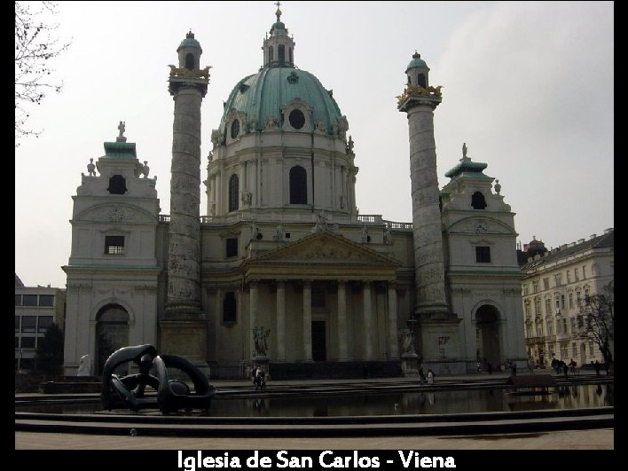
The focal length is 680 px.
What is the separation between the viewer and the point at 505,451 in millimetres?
10876

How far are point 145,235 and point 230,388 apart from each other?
865 inches

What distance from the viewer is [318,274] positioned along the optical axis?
5174cm

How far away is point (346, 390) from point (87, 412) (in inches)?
544

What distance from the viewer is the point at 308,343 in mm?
50922

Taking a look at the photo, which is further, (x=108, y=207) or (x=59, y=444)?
(x=108, y=207)

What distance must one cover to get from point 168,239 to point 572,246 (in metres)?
46.8

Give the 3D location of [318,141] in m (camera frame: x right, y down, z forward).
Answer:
(0.46, -8.87, 64.20)

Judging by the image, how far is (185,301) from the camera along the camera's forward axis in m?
49.5

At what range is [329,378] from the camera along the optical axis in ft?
156

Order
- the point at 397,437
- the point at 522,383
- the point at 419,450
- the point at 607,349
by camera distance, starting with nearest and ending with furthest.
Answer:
the point at 419,450 < the point at 397,437 < the point at 522,383 < the point at 607,349

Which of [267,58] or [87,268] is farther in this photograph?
[267,58]

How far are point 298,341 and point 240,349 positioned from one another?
4579 mm

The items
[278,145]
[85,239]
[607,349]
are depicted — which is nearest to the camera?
[607,349]

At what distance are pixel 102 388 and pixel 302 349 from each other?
35255 millimetres

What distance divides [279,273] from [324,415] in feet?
110

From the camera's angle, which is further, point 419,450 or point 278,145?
point 278,145

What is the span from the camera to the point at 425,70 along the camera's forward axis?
187 ft

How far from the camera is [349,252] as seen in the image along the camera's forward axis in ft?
172

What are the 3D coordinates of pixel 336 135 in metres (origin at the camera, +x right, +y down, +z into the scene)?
(2.18, -9.66, 65.58)

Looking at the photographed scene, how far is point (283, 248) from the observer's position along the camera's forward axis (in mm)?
51217

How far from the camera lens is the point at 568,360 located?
234 ft

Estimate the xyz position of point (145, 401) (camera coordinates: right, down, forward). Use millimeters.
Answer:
(-4589, 4528, 18554)
